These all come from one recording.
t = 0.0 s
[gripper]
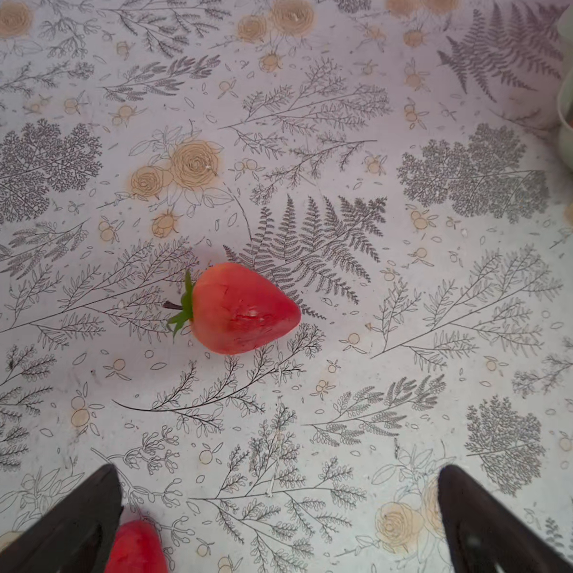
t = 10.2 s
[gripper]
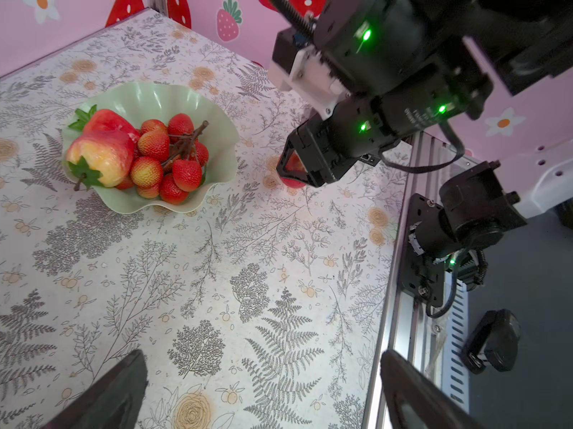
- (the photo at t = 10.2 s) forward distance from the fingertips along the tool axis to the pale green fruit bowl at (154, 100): 14.3 inches.
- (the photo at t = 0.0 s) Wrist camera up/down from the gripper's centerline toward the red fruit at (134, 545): Down.
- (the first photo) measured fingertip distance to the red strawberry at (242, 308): 4.6 inches.
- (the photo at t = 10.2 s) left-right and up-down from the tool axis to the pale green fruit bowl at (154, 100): Left by 6.7 inches, up by 3.1 inches.
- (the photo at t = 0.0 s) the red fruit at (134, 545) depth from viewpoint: 7.8 inches.
